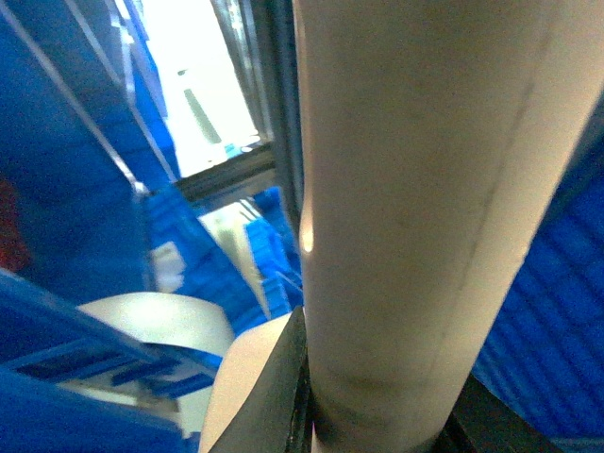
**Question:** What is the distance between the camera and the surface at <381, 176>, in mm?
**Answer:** Looks like 45 millimeters.

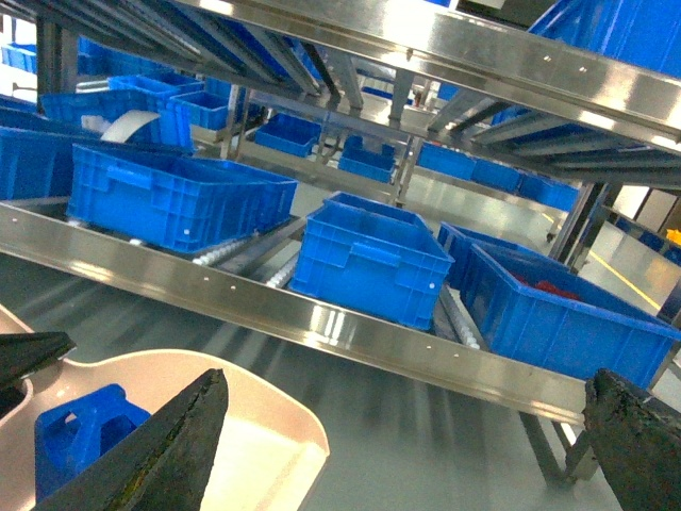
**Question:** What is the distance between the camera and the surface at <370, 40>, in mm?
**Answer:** Looks like 669 millimeters.

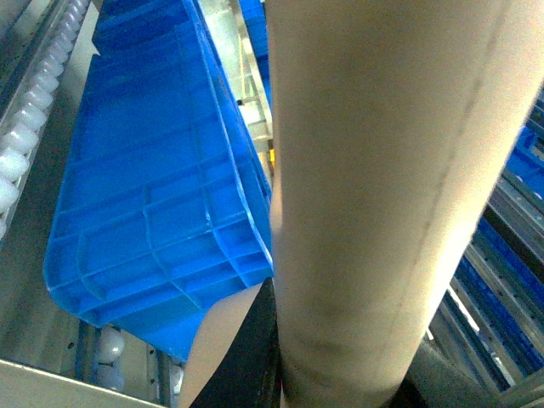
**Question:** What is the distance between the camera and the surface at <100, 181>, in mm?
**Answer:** Looks like 301 millimeters.

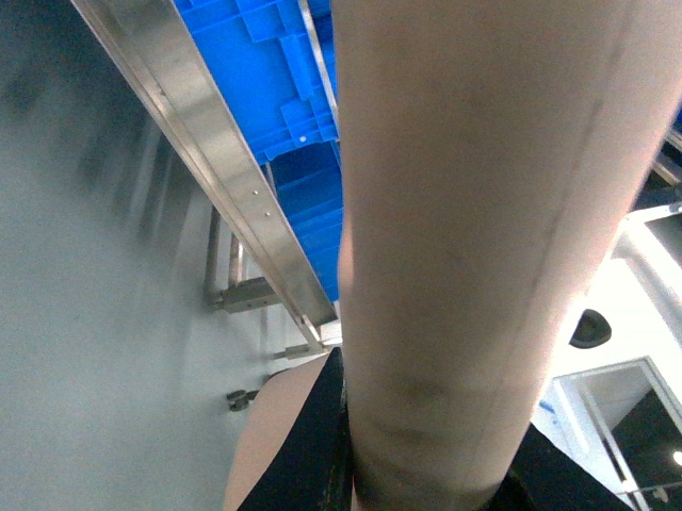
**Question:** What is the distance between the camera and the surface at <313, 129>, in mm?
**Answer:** Looks like 656 millimeters.

